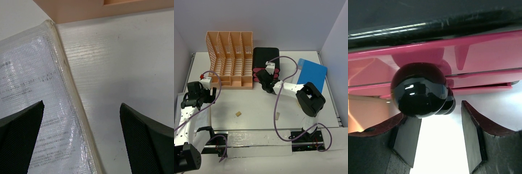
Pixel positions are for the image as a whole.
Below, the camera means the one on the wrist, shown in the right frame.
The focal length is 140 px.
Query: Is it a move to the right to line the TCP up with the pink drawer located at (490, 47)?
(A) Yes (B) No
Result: A
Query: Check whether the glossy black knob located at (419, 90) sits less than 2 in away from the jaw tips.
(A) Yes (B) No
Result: B
